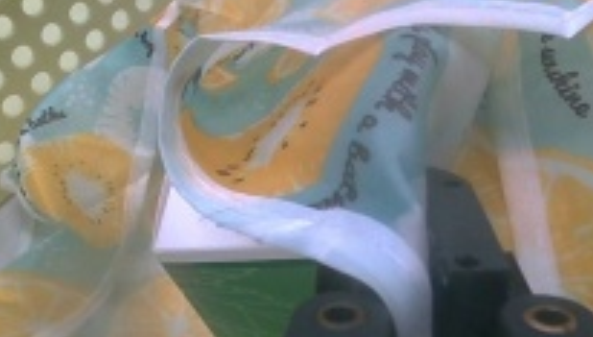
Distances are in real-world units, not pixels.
[INFO] the spot at (436,260) to the spot at (33,133) straight line: 7.6 inches
[INFO] the spot at (392,254) depth estimate: 3.3 inches
[INFO] depth of the spot at (436,260): 3.2 inches
[INFO] the spot at (404,306) to the spot at (18,110) dist: 9.0 inches
[INFO] the spot at (18,110) z-depth: 10.4 inches
[INFO] the spot at (384,234) camera depth: 3.4 inches
[INFO] more distant: the spot at (125,228) or the spot at (404,306): the spot at (125,228)
